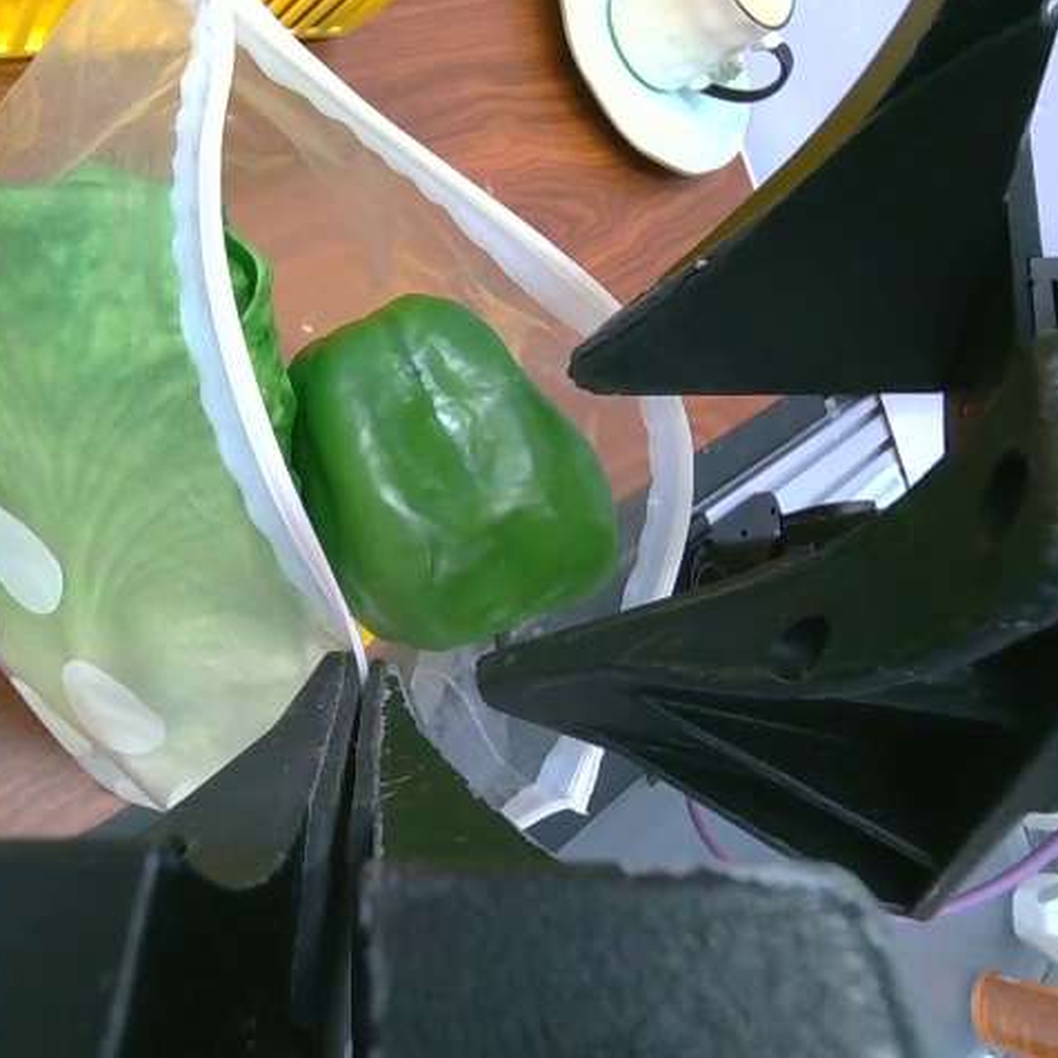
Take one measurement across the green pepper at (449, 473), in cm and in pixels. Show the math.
Physical span ≈ 8.4 cm
Edge pixels: (378, 309), (515, 625)
Apparent span = √((515 - 378)² + (625 - 309)²) = 344 px
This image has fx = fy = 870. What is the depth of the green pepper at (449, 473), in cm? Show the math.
Depth = focal length × physical span / apparent span = 870 × 8.4 / 344 = 21.2 cm
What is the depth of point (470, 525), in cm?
20.4
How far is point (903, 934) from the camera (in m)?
0.658
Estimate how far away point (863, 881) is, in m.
0.132
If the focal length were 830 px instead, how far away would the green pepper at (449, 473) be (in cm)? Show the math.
Depth = focal length × physical span / apparent span = 830 × 8.4 / 344 = 20.3 cm
